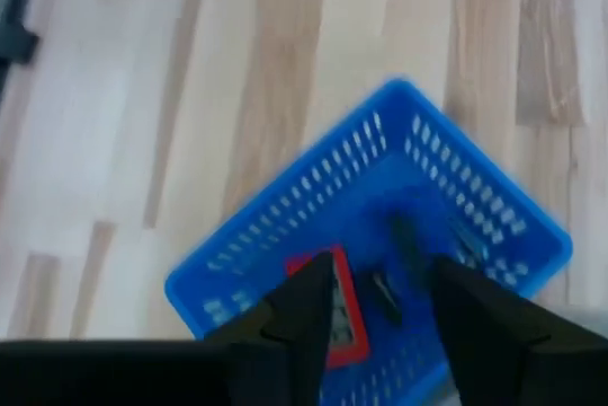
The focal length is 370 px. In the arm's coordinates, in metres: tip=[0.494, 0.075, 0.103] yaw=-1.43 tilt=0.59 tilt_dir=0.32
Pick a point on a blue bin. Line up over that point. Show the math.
Blue bin: at (396, 150)
Where the gripper would land: (388, 277)
Error right in the picture ≈ 0.008 m
Error up in the picture ≈ 0.077 m
Picture right, in the arm's axes = (cos(yaw), sin(yaw)) = (cos(-1.43), sin(-1.43)) = (0.140, -0.990)
Picture up, in the arm's axes = (-sin(yaw), cos(yaw)) = (0.990, 0.140)
Move = error right * picture right + error up * picture up = 0.008 * (0.140, -0.990) + 0.077 * (0.990, 0.140) = (0.077, 0.003) m
New position = tip + move = (0.494, 0.075) + (0.077, 0.003) = (0.571, 0.078) m
Distance to move = sqrt(0.077^2 + 0.003^2) = 0.077 m
Lined up before the move (within 0.02 m)? 0.077 >= 0.02, so no
